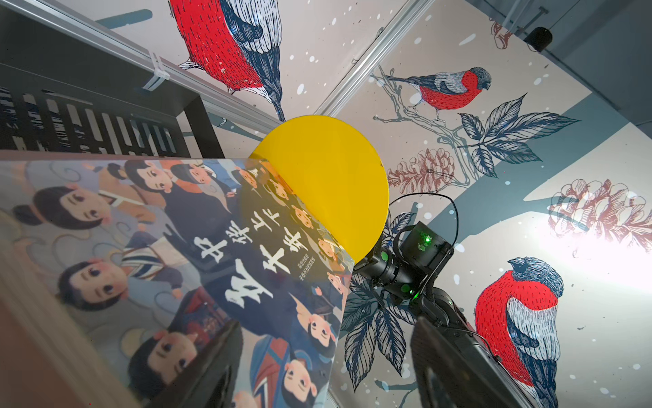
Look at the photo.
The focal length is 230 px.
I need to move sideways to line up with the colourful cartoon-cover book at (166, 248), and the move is 0.08m left.
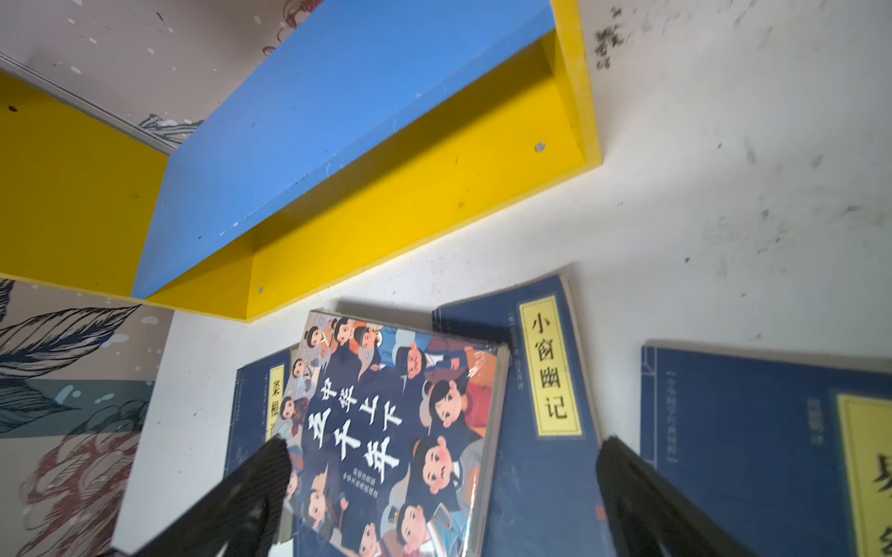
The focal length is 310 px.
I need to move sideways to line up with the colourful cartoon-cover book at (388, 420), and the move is 0.05m left.
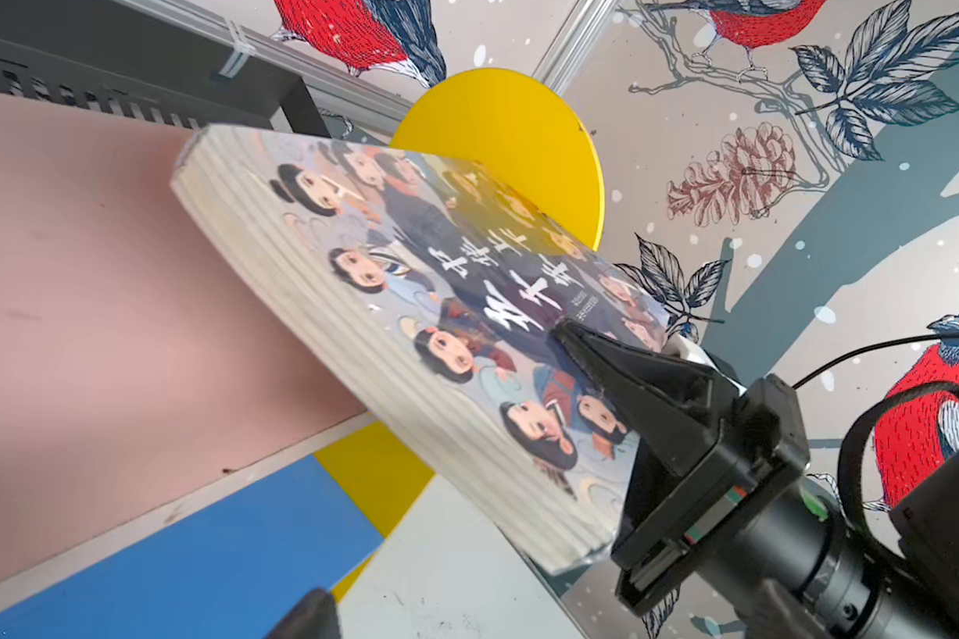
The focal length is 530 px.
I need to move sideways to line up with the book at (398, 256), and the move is 0.05m left.
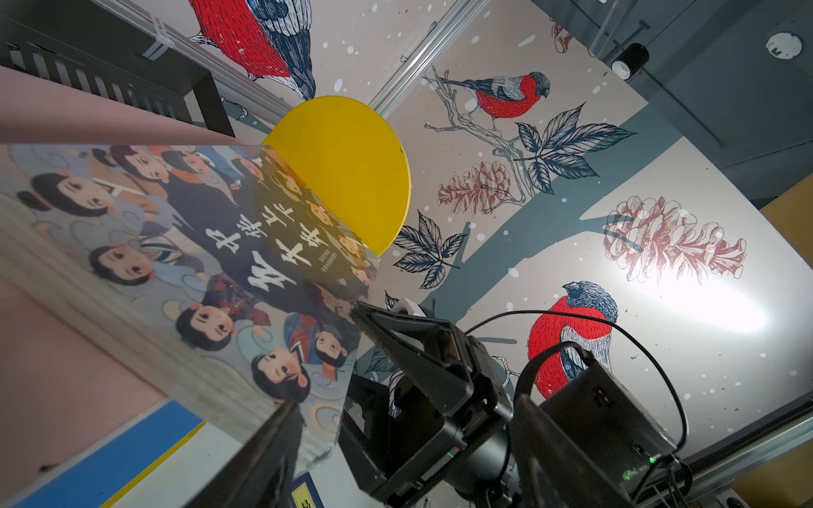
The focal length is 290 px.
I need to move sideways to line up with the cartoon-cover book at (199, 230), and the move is 0.11m left.
